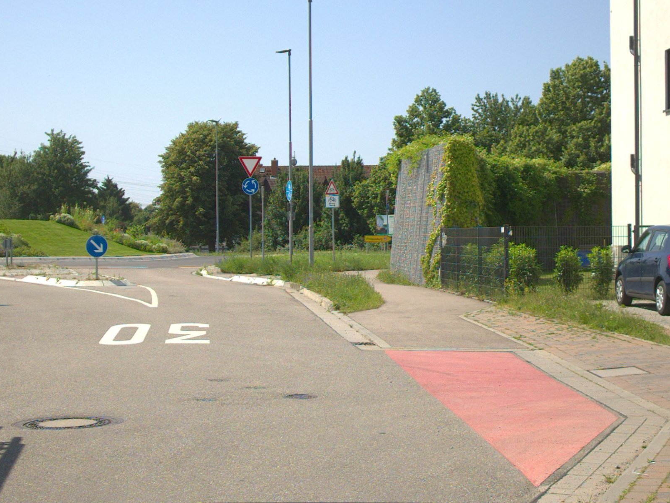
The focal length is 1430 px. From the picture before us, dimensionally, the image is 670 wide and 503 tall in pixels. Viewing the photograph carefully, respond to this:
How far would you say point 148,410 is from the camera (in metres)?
11.7

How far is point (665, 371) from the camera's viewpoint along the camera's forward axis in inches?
611

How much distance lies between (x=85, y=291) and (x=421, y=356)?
16.4 metres

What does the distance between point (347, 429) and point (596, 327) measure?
10.9m

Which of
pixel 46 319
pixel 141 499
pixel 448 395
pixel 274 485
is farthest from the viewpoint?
pixel 46 319

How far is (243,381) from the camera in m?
14.3

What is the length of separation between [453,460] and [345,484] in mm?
1230

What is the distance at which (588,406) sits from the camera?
41.6ft

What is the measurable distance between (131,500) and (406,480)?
177 centimetres

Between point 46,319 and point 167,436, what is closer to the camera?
point 167,436

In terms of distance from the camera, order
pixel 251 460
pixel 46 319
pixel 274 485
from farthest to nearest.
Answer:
1. pixel 46 319
2. pixel 251 460
3. pixel 274 485

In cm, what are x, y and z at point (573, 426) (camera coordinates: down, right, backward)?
(137, 189, -1139)

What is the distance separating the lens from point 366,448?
32.6 ft

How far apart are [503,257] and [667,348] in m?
13.3

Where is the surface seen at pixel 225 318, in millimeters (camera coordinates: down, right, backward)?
(1116, -1835, -23961)

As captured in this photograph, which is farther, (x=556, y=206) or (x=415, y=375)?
(x=556, y=206)

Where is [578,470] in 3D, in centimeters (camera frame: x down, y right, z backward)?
(139, 156, -924)

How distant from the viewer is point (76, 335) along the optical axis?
20.5m

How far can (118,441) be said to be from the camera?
394 inches

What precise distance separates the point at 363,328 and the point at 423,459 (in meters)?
12.7

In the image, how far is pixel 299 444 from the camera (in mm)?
10017

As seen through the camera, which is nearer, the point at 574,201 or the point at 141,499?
the point at 141,499

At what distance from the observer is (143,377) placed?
1459 cm
